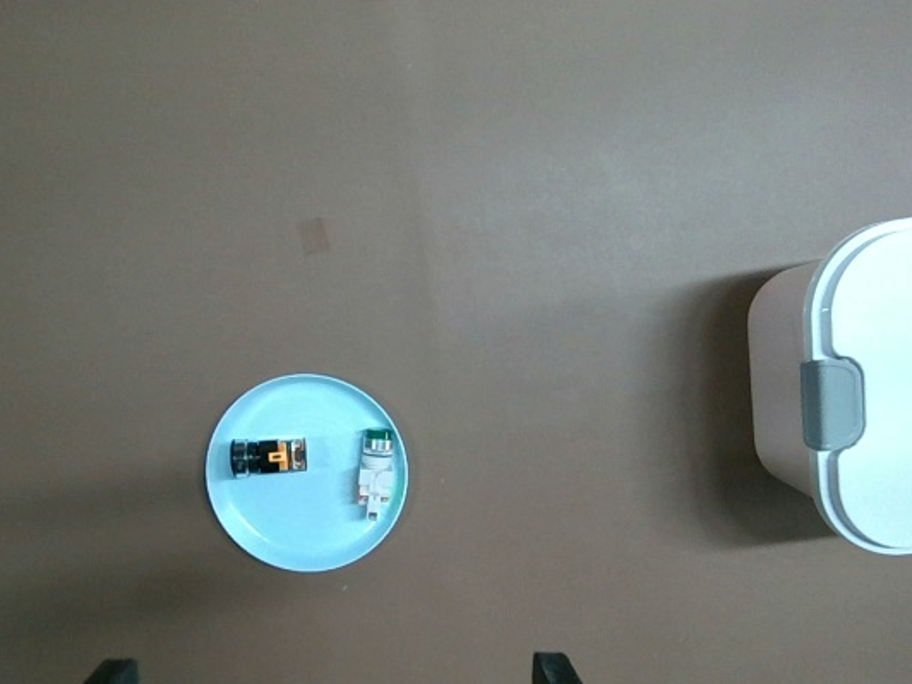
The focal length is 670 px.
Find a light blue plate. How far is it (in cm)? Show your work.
Pixel: (311, 527)
Edge pixels: (206, 473), (407, 473)
Apparent size = 407 − 206 = 201 px
Physical size ≈ 18.5 cm
Distance from the camera = focal length × physical size ÷ apparent size = 670 × 18.5 ÷ 201 = 61.7 cm
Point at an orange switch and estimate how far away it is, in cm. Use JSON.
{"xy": [270, 456], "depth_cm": 59.9}
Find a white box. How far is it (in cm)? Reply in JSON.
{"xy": [880, 324], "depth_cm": 45.6}
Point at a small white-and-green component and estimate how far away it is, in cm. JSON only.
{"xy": [378, 468], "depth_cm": 59.2}
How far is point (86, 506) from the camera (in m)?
0.628
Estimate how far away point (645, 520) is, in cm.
63.0
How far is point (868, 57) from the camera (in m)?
0.573
